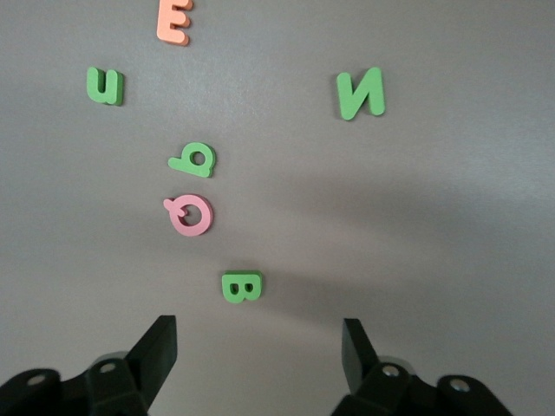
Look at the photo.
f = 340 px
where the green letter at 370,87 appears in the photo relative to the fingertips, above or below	Above.
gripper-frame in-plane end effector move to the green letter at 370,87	Right by 7.2 centimeters, up by 14.1 centimeters.
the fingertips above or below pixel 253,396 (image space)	Above.
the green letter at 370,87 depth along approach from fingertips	7.7 centimeters.
